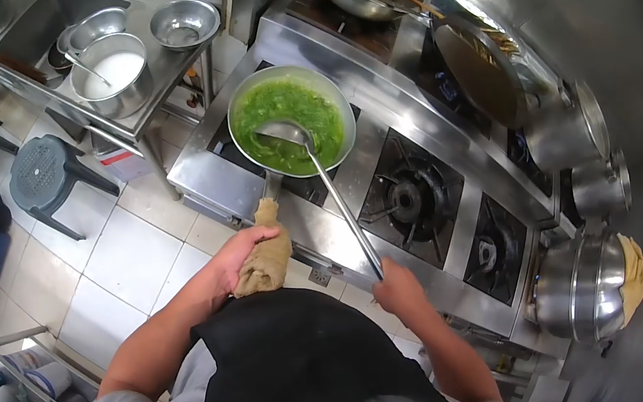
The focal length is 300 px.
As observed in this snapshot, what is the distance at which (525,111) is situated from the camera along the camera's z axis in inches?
31.98

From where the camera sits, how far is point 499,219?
36.29 inches

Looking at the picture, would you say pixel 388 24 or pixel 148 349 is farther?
pixel 388 24

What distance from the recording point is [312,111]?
717 mm

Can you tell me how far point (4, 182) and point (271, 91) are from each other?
1.77 metres

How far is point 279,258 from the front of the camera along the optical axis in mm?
442

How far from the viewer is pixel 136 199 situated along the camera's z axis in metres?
1.31

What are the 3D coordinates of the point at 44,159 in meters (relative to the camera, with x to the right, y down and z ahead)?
(-1.054, -0.161, 0.771)

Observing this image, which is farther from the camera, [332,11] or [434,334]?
[332,11]

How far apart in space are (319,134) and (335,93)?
11.3cm

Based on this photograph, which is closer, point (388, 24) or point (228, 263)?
point (228, 263)

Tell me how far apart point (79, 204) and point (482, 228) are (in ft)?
5.80

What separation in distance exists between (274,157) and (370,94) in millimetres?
372

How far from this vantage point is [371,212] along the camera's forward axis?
75.4 centimetres

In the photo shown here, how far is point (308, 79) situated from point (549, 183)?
37.29 inches

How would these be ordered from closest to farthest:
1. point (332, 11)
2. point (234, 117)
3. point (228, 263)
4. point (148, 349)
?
point (148, 349) < point (228, 263) < point (234, 117) < point (332, 11)

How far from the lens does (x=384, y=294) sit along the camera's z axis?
1.707ft

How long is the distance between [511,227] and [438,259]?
416mm

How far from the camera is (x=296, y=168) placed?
0.69 m

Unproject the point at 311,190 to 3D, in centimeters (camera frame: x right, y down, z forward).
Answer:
(-2.4, -2.5, 71.3)

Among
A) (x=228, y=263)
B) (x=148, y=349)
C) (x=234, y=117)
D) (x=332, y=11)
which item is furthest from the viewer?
(x=332, y=11)

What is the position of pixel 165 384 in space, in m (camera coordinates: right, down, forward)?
(-0.193, 0.244, 0.296)

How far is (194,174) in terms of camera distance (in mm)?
651
